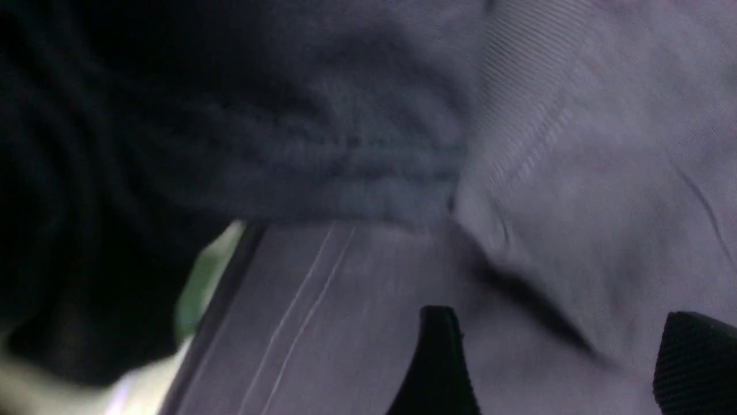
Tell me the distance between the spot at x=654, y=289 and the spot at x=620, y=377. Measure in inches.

Best guess: 1.2 inches.

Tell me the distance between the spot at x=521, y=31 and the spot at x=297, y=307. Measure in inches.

Best guess: 3.9 inches.

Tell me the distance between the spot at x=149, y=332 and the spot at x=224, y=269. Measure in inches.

Best guess: 0.9 inches.

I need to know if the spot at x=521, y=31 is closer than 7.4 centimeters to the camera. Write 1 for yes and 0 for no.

0

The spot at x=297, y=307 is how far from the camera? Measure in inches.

Close to 5.3 inches.

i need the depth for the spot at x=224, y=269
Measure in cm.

I'd say 12.8 centimeters.

